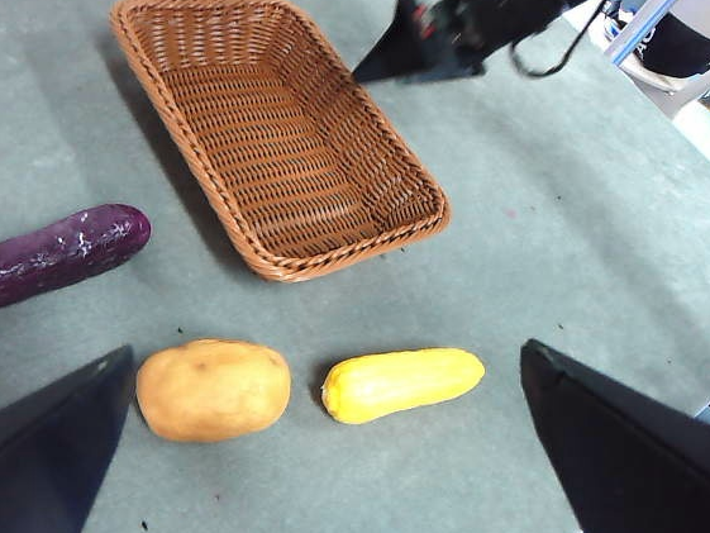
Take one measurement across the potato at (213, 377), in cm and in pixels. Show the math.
Real size ≈ 5.9 cm
Opposite edges: (213, 338), (213, 441)
Size in the image = 441 − 338 = 103 px
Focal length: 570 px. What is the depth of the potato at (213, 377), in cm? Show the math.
Distance = focal length × real size ÷ size in the image = 570 × 5.9 ÷ 103 = 32.7 cm
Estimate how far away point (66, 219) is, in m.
0.376
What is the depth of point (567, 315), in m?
0.552
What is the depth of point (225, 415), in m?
0.325
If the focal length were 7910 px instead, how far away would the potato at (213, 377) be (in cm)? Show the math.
Distance = focal length × real size ÷ size in the image = 7910 × 5.9 ÷ 103 = 453.1 cm
